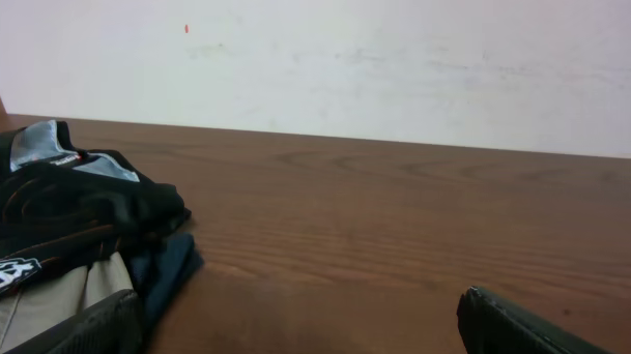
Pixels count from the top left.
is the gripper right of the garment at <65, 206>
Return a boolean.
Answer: true
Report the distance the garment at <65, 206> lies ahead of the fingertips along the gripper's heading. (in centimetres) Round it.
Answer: About 14 centimetres.
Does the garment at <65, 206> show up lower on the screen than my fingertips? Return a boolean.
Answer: False.
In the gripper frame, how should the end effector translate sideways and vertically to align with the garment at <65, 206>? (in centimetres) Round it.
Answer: Left 17 centimetres, down 5 centimetres.
